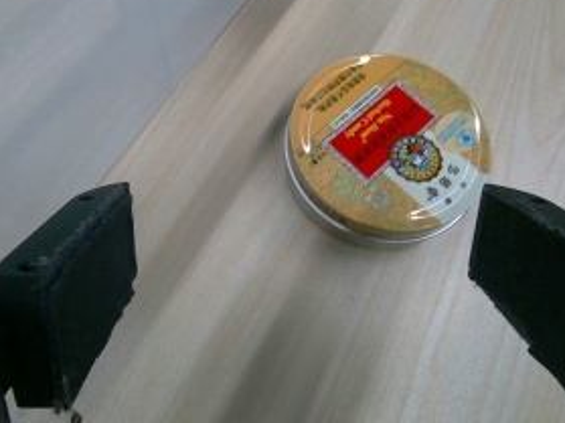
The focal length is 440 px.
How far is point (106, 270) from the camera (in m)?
0.081
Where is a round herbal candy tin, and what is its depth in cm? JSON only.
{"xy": [389, 150], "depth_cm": 14.9}
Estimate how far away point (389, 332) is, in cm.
14.9
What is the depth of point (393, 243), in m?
0.152
